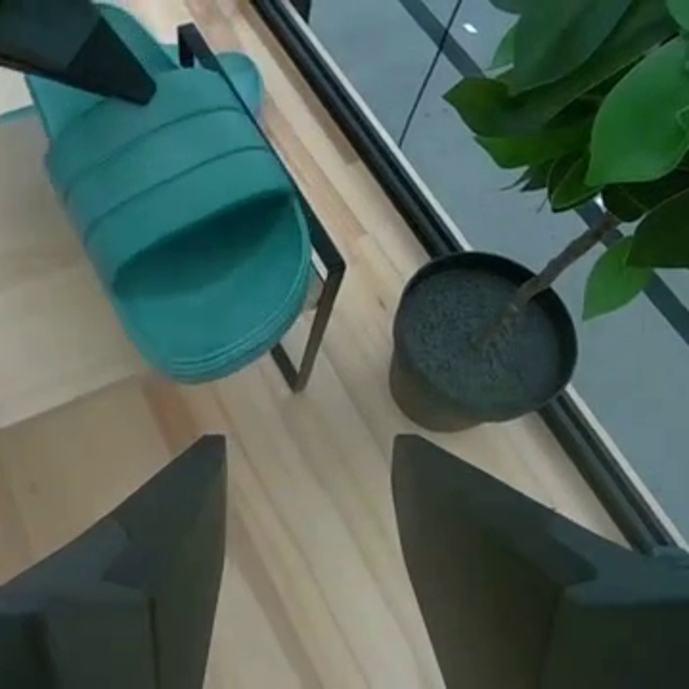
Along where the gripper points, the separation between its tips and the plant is 5.6 centimeters.
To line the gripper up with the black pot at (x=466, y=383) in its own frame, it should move 12.6 centimeters right and 10.8 centimeters down.
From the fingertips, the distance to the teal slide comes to 18.8 centimeters.
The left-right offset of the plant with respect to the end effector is 8.6 centimeters right.
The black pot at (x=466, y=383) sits 32.5 centimeters from the gripper's fingertips.
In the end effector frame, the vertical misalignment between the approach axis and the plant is 5.8 centimeters up.
